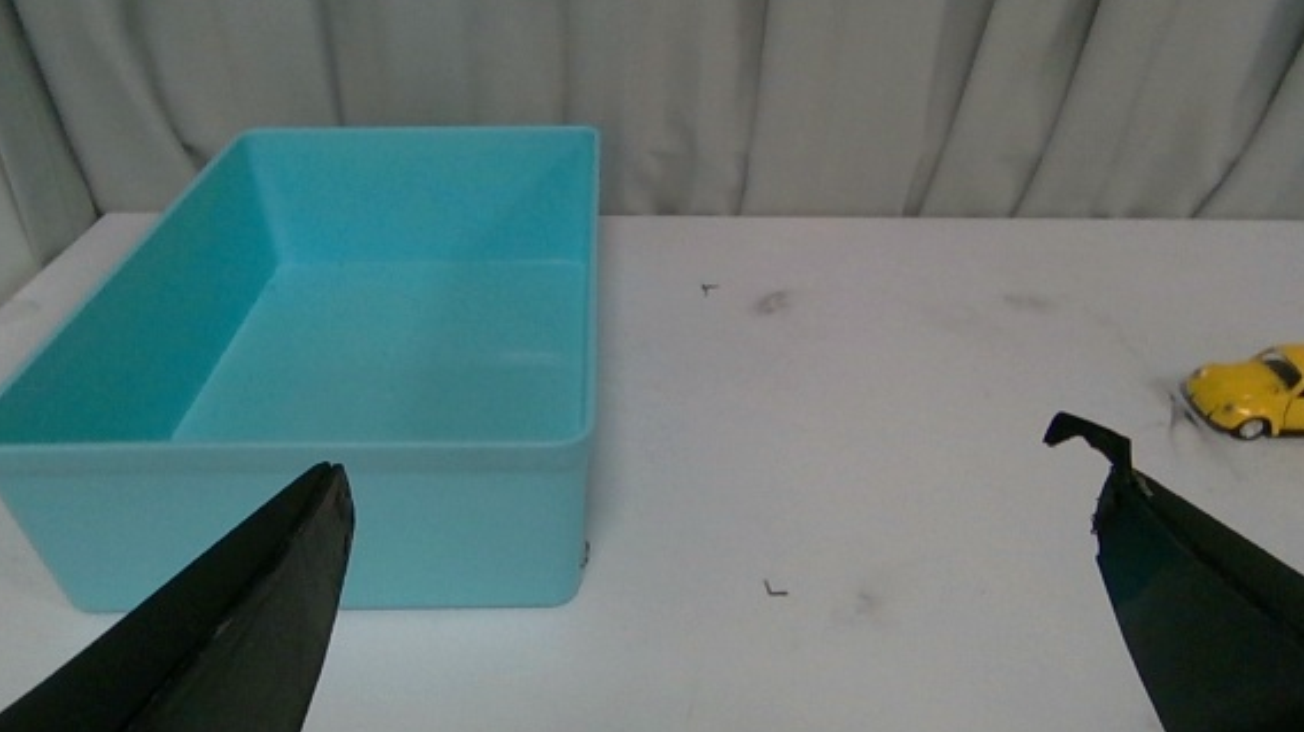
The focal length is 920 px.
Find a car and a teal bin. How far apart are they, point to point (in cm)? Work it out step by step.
Car: at (1295, 388), depth ~ 47.3 cm
Teal bin: at (235, 368), depth ~ 53.6 cm
Gap across the image ~ 57.9 cm
Depth gap = 53.6 - 47.3 = 6.3 cm
Straight-line distance = sqrt(gap across the image**2 + depth gap**2) = sqrt(57.9**2 + 6.3**2) = 58.2 cm
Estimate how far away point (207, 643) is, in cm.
7.2
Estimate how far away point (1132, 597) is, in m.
0.09
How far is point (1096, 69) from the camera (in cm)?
62.3
